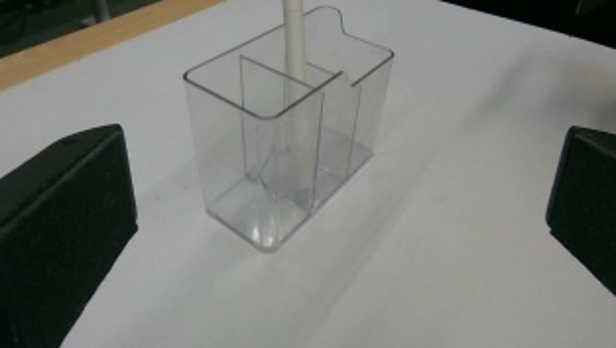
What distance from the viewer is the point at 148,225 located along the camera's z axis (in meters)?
0.278

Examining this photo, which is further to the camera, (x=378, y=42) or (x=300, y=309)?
(x=378, y=42)

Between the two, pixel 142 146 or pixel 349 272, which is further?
pixel 142 146

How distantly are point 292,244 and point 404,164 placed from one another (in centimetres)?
11.4

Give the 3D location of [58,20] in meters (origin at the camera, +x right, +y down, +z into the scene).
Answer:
(-1.083, -0.666, 1.821)

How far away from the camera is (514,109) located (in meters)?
0.387

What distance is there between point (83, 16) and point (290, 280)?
2.030m

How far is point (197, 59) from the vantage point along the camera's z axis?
0.429m

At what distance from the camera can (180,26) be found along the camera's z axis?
1.577 ft

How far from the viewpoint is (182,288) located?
0.246 metres

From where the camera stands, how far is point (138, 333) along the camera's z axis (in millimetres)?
227

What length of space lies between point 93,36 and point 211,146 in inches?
14.06

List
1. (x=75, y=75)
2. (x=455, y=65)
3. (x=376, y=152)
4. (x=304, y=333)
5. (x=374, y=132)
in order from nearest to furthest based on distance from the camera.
(x=304, y=333)
(x=374, y=132)
(x=376, y=152)
(x=75, y=75)
(x=455, y=65)

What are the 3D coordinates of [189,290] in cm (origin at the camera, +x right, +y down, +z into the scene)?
(-6.7, 6.6, 24.6)

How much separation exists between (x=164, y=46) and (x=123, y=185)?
40.4 cm

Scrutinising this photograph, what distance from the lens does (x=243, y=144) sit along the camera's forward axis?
0.214 metres

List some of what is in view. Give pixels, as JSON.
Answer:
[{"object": "clear plastic divided holder", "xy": [286, 150]}]

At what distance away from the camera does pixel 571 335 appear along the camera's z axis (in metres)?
0.231
